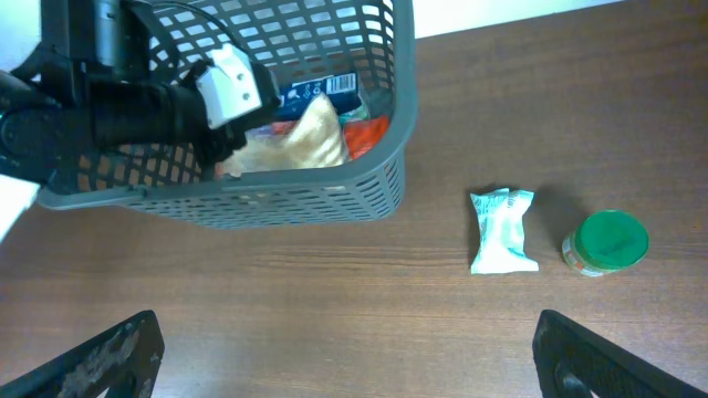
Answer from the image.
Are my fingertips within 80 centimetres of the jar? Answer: yes
